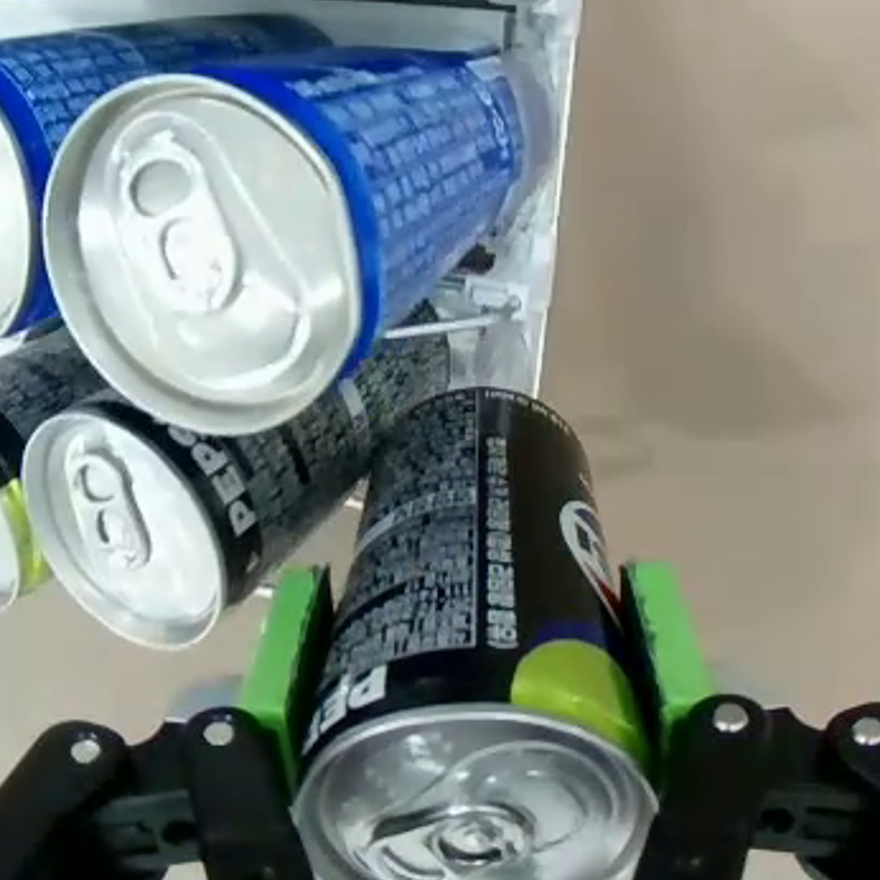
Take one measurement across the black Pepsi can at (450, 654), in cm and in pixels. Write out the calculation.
True size ~ 4.4 cm
Edge pixels: (324, 654), (629, 654)
Size in pixels = 629 - 324 = 305 px
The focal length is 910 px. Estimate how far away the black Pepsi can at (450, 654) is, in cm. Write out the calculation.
Depth = focal length * true size / size in pixels = 910 * 4.4 / 305 = 13.1 cm
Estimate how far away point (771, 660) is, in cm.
28.8
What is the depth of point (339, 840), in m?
0.11
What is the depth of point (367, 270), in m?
0.12
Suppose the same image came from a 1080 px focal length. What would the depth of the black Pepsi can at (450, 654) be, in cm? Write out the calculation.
Depth = focal length * true size / size in pixels = 1080 * 4.4 / 305 = 15.6 cm
